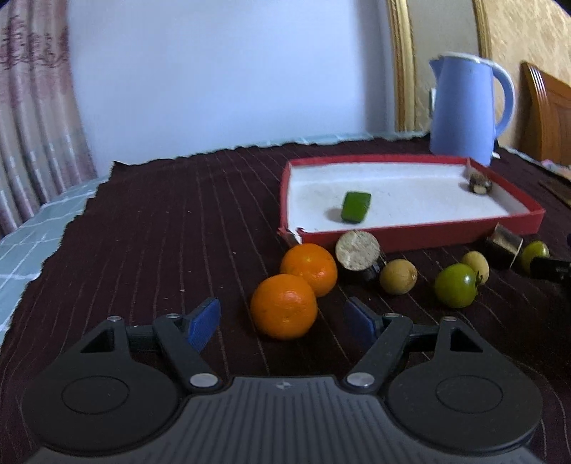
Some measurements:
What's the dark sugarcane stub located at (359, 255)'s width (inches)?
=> Around 1.4 in.
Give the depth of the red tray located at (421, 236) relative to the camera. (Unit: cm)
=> Around 22.1 cm.
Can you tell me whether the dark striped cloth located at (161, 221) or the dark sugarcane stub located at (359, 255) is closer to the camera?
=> The dark sugarcane stub.
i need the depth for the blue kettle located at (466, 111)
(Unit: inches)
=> Around 15.6 in.
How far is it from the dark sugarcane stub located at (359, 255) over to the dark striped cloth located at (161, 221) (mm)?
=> Around 267 mm.
